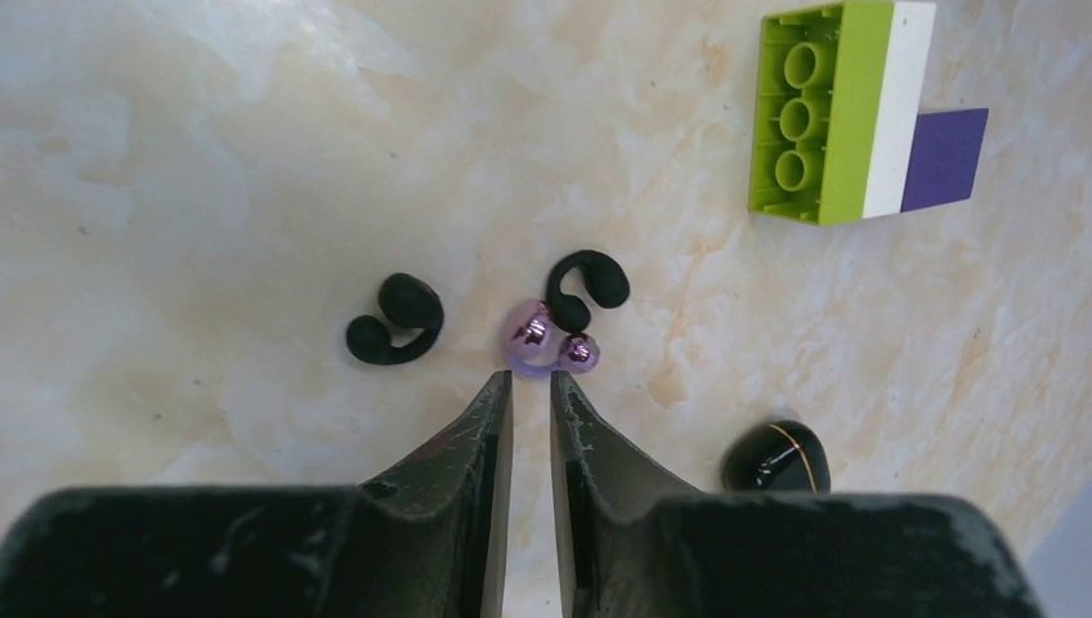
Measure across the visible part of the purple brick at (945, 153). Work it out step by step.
True size ≈ 3.1 cm
Edges: (936, 203), (953, 111)
Size in the image = √((953 − 936)² + (203 − 111)²) = 94 px
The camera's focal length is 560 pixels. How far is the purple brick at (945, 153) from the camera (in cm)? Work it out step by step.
Depth = focal length × true size / size in the image = 560 × 3.1 / 94 = 18.5 cm
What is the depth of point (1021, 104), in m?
0.25
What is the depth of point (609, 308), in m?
0.18
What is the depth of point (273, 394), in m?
0.15
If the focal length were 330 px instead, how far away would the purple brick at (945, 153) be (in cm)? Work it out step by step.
Depth = focal length × true size / size in the image = 330 × 3.1 / 94 = 10.9 cm
